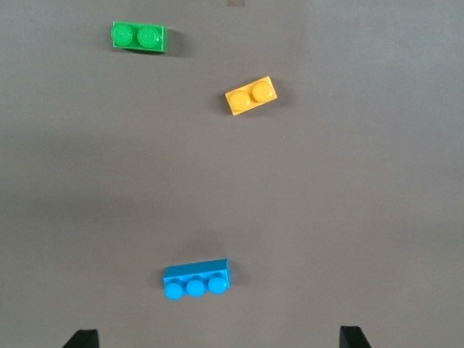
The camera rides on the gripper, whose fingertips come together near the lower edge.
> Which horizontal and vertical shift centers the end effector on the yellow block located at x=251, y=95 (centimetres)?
Jog 1.6 centimetres to the right and 14.1 centimetres up.
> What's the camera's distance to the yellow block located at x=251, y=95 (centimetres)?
Estimated at 52.8 centimetres.
